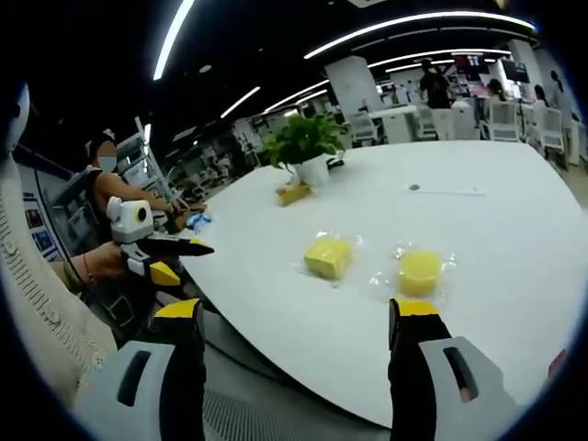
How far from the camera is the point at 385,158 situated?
853mm

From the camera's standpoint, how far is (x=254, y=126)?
16.513ft

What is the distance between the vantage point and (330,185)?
32.08 inches

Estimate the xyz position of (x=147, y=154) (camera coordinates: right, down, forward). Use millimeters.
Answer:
(-1725, -729, 1689)

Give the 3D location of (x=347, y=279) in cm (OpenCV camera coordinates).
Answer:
(10.3, 12.3, 35.9)

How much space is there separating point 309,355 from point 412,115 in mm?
3405

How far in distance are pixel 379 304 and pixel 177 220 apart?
1328 millimetres

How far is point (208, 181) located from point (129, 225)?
5.308 m

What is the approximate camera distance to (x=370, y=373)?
0.611ft

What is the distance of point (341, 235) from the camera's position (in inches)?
19.30

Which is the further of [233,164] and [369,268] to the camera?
[233,164]

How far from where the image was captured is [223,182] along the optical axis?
5.095 meters

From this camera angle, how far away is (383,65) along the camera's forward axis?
384.0 centimetres

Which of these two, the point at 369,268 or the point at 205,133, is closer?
the point at 369,268

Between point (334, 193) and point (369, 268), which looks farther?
point (334, 193)

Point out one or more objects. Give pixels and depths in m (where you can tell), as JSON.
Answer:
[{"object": "worktop", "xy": [478, 230]}, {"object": "square block", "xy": [328, 257], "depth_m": 0.379}]

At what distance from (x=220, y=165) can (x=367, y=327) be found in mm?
5557

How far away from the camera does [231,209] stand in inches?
43.57
